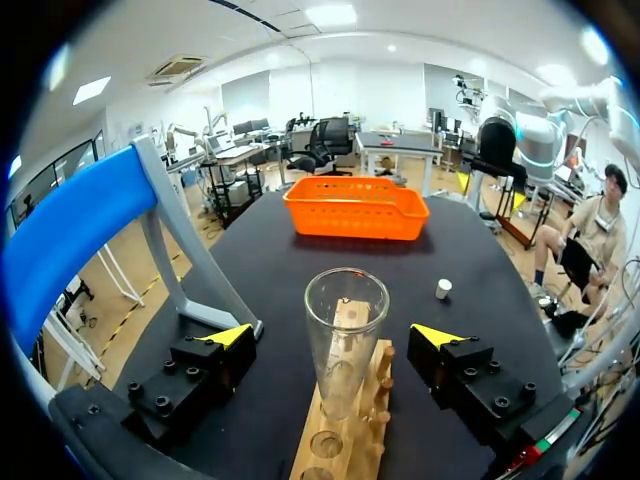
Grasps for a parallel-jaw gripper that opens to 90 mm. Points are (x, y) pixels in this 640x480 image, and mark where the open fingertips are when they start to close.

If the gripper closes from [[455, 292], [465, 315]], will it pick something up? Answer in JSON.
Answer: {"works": false, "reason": "misses"}

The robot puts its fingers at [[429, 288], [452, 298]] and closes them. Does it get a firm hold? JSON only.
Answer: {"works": true}

